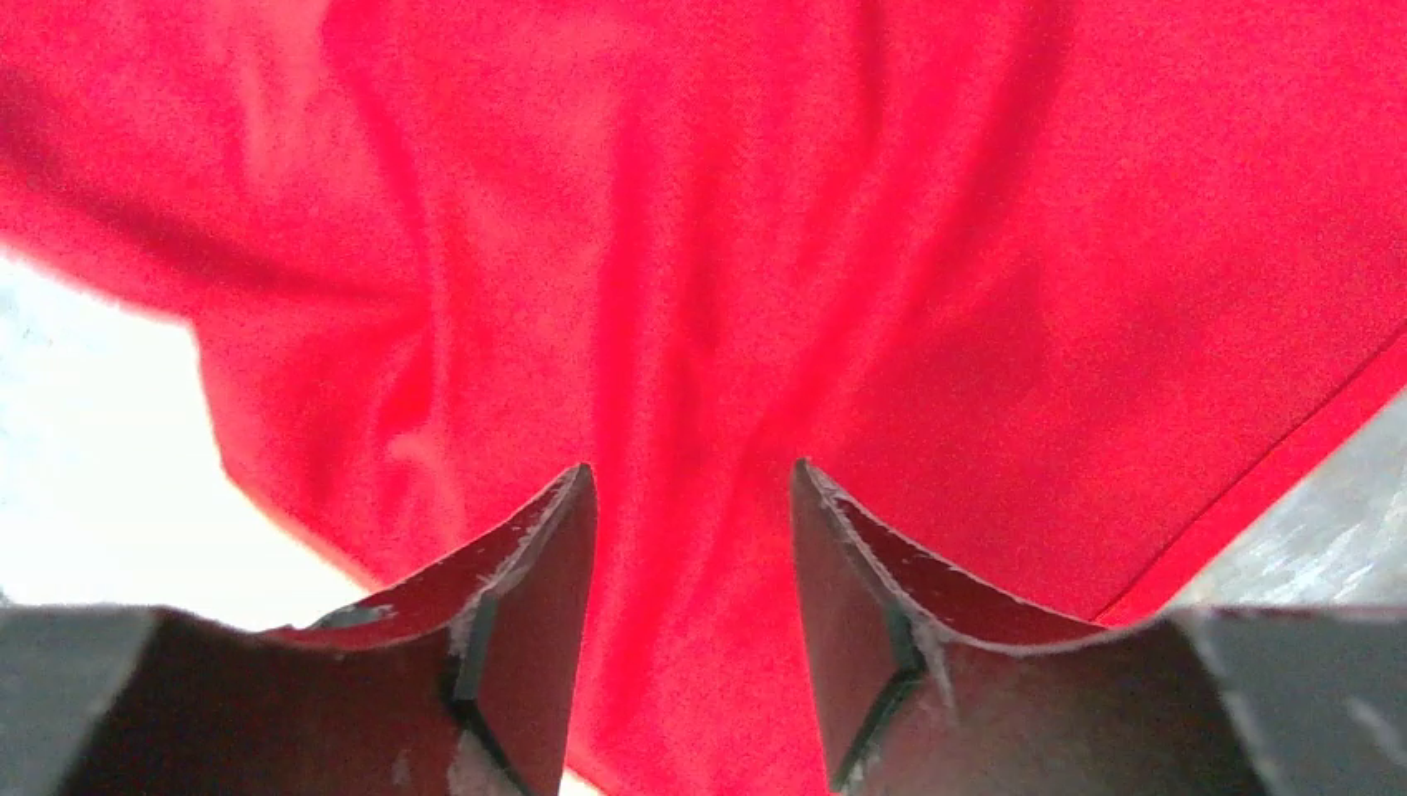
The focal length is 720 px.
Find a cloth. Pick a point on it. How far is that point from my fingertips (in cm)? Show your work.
Where the fingertips would meet: pixel (692, 481), depth ≈ 15.0 cm
Cloth: pixel (964, 247), depth ≈ 16.1 cm
Ahead = object depth − fingertip depth = 16.1 − 15.0 = 1.1 cm
Right of the fingertips ≈ 6.1 cm
Down from the fingertips ≈ -5.1 cm
Straight-line distance = √(ahead² + right² + down²) = √(1.1² + 6.1² + (-5.1)²) = 8.0 cm
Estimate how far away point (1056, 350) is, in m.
0.160
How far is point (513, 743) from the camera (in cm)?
8.4
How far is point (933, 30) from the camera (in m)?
0.155
